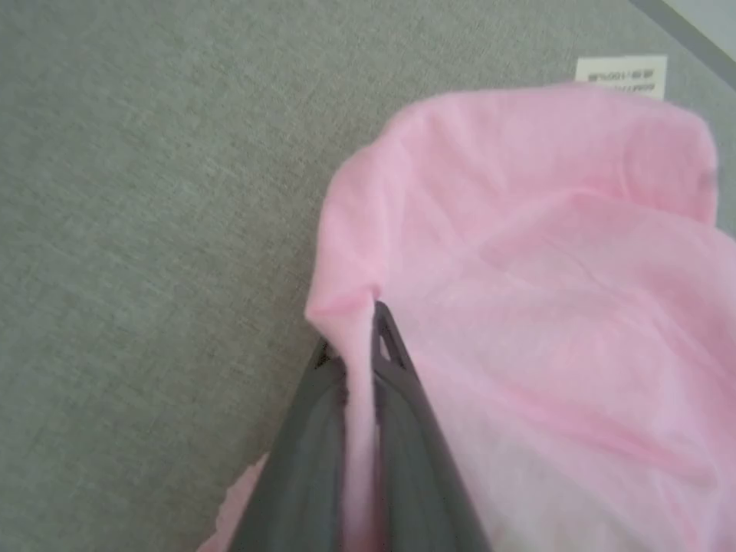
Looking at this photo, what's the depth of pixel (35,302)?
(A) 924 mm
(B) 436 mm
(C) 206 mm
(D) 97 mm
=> D
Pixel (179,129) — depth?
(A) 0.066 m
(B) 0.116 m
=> B
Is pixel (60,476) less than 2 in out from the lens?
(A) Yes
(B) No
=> B
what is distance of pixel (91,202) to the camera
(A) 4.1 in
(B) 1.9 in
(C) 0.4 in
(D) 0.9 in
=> A
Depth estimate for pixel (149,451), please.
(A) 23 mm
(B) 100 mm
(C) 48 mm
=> B
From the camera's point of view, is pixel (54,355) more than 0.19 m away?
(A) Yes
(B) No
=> B
